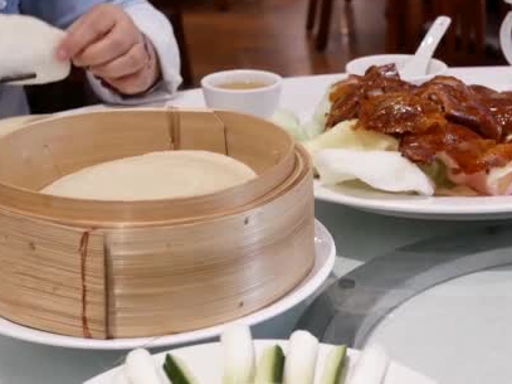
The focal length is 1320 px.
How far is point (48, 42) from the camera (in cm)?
118.2
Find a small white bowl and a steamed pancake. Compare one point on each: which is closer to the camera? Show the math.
Small white bowl: pixel (399, 62), depth ≈ 129.6 cm
Steamed pancake: pixel (155, 176), depth ≈ 90.8 cm
Comparison: 90.8 < 129.6
Answer: steamed pancake
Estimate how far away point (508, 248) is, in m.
0.972
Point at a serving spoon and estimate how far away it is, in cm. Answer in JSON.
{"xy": [425, 49], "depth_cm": 128.3}
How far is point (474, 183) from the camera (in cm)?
101.4
